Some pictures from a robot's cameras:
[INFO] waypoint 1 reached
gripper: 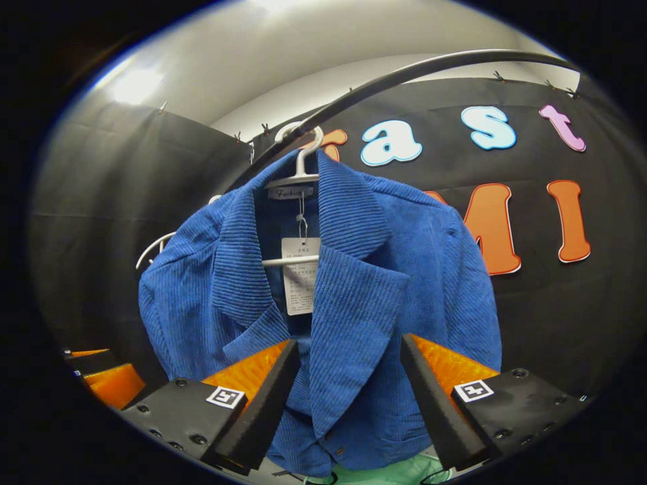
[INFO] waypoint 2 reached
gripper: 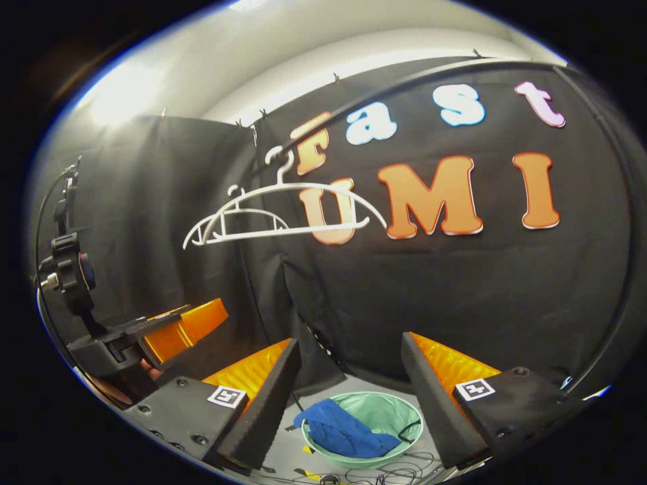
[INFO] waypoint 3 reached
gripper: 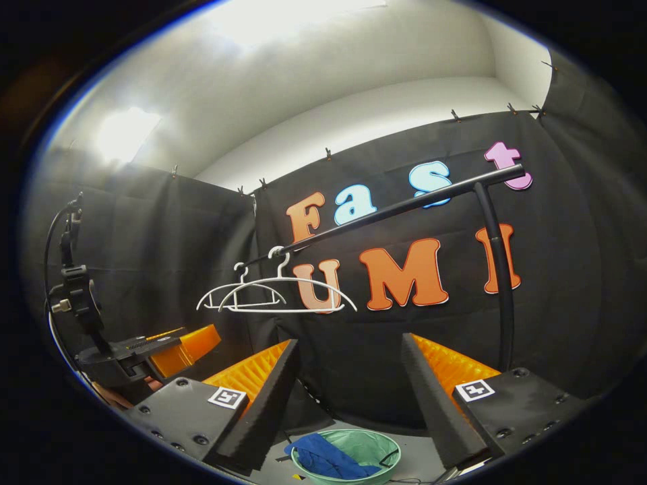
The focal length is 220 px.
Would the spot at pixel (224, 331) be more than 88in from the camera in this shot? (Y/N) N
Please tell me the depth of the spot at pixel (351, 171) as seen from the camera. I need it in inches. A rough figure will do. 46in
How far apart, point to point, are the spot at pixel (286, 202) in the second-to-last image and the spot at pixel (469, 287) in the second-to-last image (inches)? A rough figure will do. 41in
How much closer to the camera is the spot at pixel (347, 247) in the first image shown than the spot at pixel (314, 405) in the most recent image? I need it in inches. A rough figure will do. 33in
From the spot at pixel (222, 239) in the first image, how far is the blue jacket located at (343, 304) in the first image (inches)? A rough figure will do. 5in
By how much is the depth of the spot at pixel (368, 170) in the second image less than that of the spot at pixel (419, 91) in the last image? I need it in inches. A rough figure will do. 16in
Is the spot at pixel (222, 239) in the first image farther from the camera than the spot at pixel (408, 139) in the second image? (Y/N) N
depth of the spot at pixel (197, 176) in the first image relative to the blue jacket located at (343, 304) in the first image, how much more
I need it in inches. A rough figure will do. 28in
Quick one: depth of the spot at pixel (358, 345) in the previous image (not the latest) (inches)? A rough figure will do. 41in
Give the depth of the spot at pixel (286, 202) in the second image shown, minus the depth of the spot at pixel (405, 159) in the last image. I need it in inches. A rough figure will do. 7in
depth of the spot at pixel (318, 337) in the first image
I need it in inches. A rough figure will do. 6in
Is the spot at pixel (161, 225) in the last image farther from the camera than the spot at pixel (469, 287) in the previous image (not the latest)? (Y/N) Y
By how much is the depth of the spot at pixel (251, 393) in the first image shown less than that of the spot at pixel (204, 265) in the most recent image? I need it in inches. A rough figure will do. 42in
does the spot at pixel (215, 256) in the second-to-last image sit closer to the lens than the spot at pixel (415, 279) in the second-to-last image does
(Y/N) N
